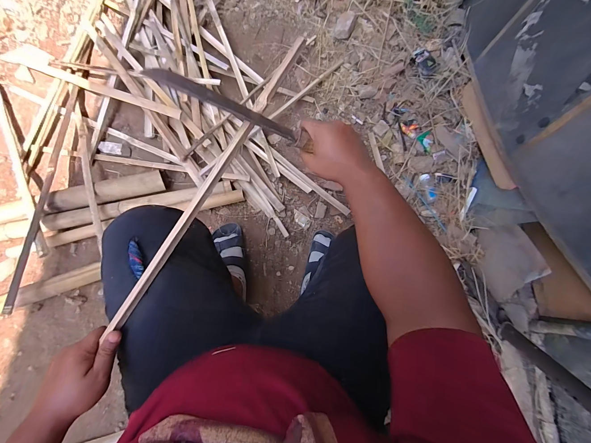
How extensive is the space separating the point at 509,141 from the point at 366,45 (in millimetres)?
643

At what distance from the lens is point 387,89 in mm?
978

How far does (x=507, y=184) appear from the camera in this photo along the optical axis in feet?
2.42

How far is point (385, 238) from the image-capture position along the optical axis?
1.135 feet

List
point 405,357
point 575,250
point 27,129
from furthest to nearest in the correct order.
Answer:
point 27,129, point 575,250, point 405,357

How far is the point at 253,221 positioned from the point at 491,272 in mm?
779

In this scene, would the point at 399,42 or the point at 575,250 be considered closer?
the point at 575,250

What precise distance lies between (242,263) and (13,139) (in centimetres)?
93.6

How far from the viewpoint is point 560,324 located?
71.2 centimetres

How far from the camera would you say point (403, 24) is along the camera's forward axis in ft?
3.44

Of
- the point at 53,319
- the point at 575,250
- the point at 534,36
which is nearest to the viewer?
the point at 575,250

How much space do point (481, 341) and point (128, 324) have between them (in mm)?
466

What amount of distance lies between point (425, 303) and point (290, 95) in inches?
36.17

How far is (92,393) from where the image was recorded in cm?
35.1

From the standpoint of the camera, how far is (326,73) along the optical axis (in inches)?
40.08

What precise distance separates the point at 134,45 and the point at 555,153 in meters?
1.38

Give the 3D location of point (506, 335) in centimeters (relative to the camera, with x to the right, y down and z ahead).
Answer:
(61.3, 33.0, 75.2)

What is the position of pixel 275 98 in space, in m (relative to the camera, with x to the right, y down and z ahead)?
(-0.077, -0.484, 1.016)

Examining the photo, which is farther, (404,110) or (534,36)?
(404,110)

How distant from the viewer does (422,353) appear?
286 millimetres

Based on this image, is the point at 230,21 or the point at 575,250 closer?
the point at 575,250

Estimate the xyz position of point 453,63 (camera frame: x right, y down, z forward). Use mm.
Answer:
(608, -607, 994)

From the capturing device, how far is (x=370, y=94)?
98.9cm
